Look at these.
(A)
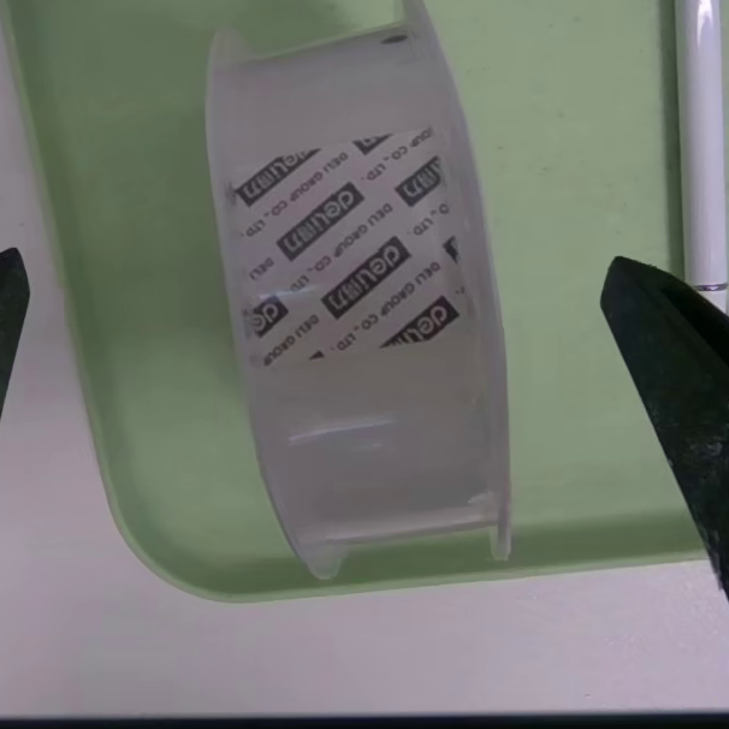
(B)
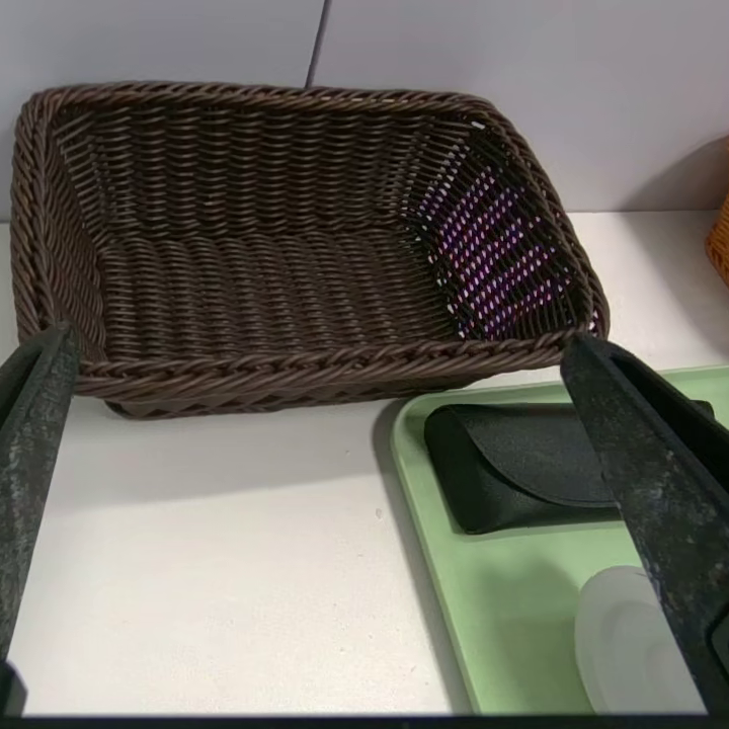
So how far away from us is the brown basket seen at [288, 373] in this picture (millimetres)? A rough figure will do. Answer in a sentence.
From the lens, the brown basket seen at [288, 373] is about 290 mm away.

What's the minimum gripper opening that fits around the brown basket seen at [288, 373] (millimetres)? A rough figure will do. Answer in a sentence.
The brown basket seen at [288, 373] has a width of 187 mm.

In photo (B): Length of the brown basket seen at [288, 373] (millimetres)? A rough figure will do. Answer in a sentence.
Physically, the brown basket seen at [288, 373] is about 301 mm in length.

